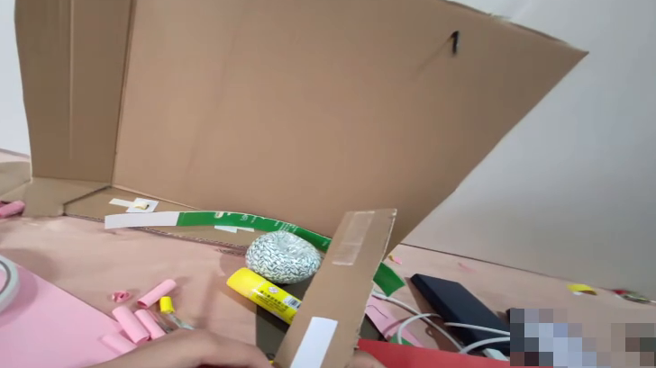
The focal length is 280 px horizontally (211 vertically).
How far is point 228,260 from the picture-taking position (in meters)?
0.30

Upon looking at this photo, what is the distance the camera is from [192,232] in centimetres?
30.8

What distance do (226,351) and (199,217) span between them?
0.804ft

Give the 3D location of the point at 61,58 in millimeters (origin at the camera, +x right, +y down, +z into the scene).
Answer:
(-252, -165, 257)

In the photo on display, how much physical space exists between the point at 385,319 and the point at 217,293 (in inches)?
7.65

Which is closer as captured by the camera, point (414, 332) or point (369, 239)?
point (369, 239)

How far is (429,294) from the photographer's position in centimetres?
37.7

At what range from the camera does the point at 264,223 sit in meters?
0.37

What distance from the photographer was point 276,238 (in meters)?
0.29

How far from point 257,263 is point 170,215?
126 mm

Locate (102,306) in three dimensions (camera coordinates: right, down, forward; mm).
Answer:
(-177, 126, 170)

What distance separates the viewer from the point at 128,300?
0.18 metres

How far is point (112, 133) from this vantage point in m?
0.31

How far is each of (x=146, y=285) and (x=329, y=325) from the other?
177 millimetres

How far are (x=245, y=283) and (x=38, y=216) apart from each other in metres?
0.25

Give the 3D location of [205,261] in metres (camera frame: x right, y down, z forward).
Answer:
(-0.129, 0.108, 0.278)

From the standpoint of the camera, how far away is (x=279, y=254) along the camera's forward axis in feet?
0.87

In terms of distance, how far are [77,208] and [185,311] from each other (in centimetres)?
21.2

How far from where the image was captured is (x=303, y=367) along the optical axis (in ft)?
0.41
